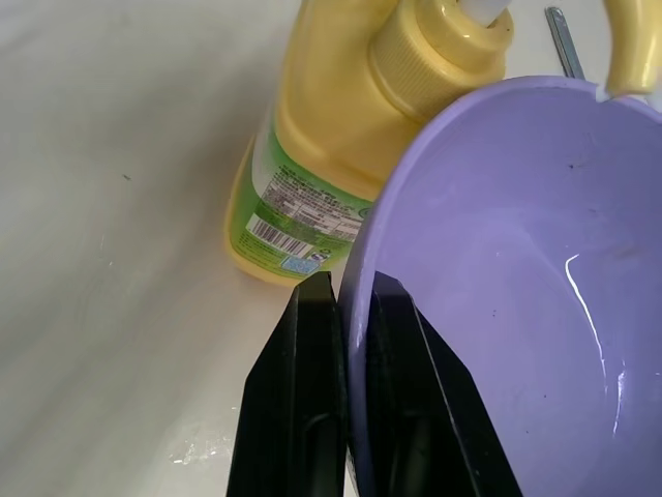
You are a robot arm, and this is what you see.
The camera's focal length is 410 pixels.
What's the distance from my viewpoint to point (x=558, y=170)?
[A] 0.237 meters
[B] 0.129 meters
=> B
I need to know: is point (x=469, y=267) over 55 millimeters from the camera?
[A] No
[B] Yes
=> B
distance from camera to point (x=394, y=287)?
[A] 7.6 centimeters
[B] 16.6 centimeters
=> A
